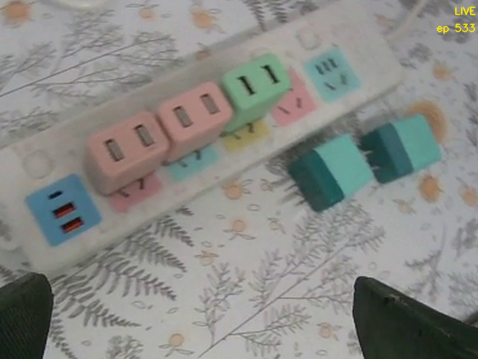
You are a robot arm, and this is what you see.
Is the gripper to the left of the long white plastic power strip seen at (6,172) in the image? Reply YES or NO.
NO
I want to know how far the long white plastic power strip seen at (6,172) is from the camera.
284 millimetres
